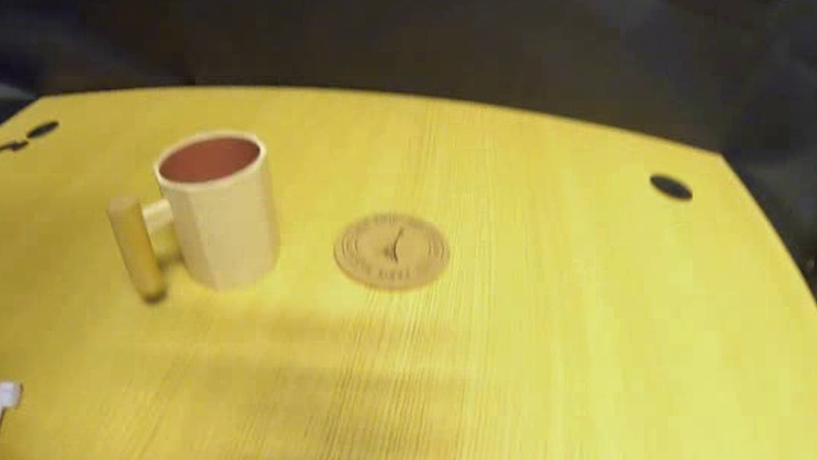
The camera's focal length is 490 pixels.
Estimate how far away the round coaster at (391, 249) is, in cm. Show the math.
True size ≈ 9.5 cm
Edges: (334, 252), (449, 252)
Size in the image = 449 - 334 = 115 px
Distance = focal length × true size / size in the image = 490 × 9.5 / 115 = 40.5 cm
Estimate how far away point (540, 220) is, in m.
0.428
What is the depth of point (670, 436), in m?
0.260
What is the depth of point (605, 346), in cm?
31.7
